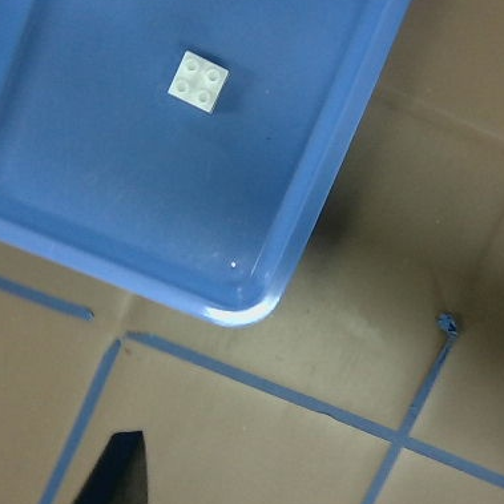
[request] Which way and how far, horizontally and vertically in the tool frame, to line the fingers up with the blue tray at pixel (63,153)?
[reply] 18 cm to the left; 7 cm up
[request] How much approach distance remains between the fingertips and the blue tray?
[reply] 30 cm
